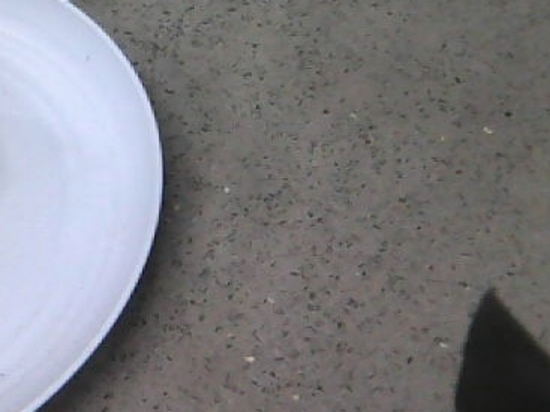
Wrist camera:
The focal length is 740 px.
What's the distance from my viewpoint to the spot at pixel (397,375)?

271 mm

Am I right that the spot at pixel (364,232) is closer to the camera than the spot at pixel (12,409), or not? Reply YES or NO.

NO

What depth does the camera see the spot at pixel (15,125) at?

296 mm

How far is the spot at pixel (375,141) from me, looking through this camera?

325 mm

Distance of the spot at pixel (342,93) from the lens?

336 mm

